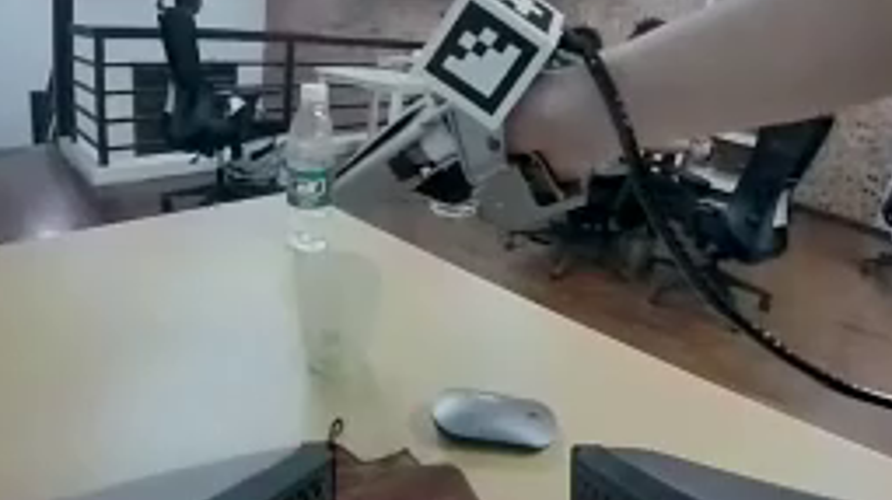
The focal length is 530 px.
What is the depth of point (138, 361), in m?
0.445
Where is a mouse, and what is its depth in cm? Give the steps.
Location: (491, 421)
Edges: (430, 414), (559, 430)
Size in pixels = sqrt((559 - 430)**2 + (430 - 414)**2) = 130 px
Actual size ~ 10.9 cm
Depth = focal length * actual size / size in pixels = 530 * 10.9 / 130 = 44.4 cm
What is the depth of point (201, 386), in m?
0.432
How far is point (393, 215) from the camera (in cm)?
315.7
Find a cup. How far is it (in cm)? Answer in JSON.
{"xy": [337, 316], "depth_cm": 47.5}
